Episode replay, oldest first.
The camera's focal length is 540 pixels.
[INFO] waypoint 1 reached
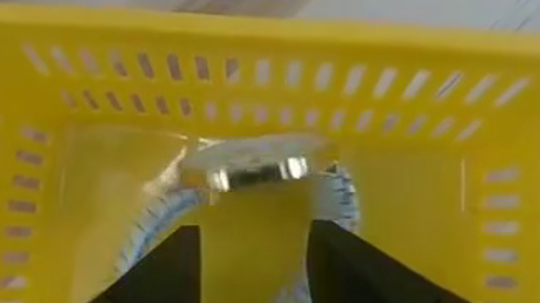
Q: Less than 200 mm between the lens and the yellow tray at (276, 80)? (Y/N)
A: Y.
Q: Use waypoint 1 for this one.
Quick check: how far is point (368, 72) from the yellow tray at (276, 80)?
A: They're about 21 mm apart.
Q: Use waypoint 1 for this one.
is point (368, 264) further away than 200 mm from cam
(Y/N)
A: N.
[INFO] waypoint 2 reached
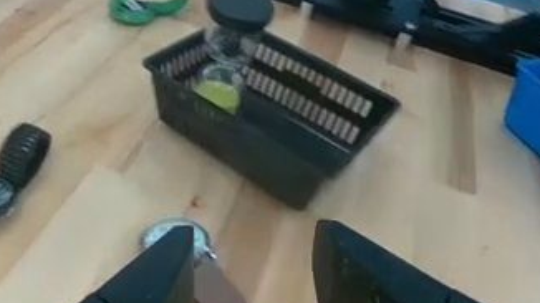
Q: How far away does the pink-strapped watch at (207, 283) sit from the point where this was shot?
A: Maybe 288 mm.
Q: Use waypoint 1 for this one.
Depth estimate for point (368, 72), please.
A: Close to 120 mm.
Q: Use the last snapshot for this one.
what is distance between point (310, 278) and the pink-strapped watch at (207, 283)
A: 72 mm
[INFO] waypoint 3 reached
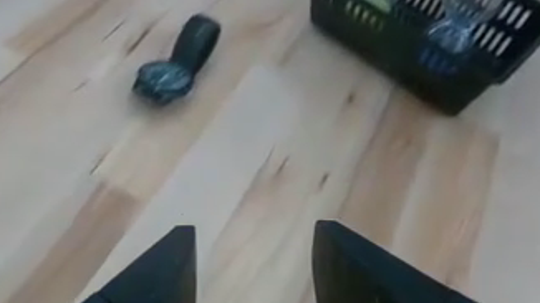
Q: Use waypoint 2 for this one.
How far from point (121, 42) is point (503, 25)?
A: Best guess: 390 mm.
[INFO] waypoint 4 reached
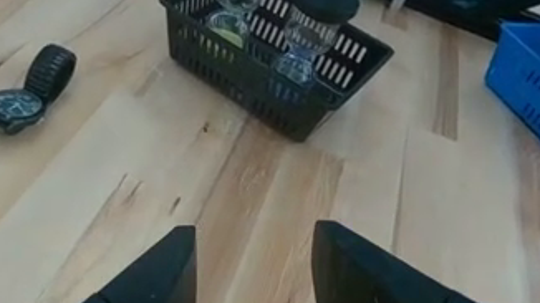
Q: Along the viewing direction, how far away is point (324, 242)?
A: It's 100 mm away.
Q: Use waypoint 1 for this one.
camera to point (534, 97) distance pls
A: Point (534, 97) sits about 123 mm away.
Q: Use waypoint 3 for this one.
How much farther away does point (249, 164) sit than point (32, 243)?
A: 61 mm.
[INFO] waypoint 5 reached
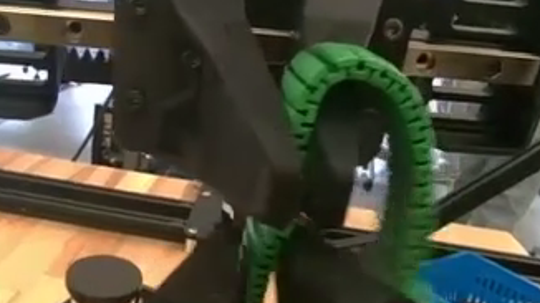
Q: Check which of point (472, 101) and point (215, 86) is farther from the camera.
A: Point (472, 101) lies farther out.
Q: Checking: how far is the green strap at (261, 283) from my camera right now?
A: It's roughly 99 mm from the lens.
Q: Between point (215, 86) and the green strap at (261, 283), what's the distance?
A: About 38 mm, straight-line.
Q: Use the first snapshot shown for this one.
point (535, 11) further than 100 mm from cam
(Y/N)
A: Y.
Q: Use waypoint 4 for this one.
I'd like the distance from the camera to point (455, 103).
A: Close to 510 mm.
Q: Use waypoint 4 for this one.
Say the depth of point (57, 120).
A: 348 mm from the camera.
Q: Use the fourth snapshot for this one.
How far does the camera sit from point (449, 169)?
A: It's roughly 439 mm from the lens.
